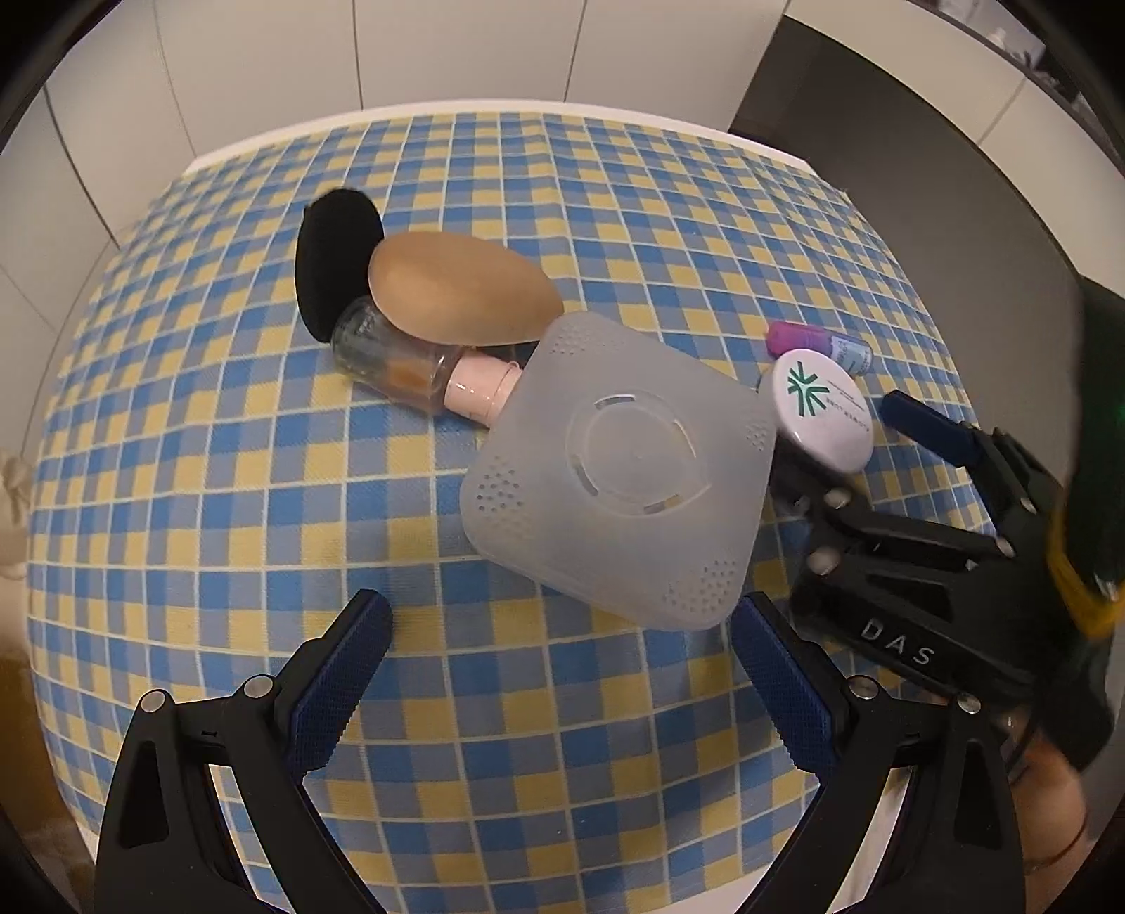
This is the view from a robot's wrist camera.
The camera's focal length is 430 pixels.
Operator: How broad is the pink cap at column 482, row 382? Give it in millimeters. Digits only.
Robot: 17
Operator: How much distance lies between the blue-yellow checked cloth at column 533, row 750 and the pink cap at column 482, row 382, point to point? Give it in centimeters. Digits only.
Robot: 10.7
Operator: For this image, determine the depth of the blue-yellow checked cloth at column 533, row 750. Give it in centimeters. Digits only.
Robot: 10.6
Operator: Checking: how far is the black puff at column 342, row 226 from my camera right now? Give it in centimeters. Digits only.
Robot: 10.7
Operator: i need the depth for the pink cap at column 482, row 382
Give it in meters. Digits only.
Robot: 0.119
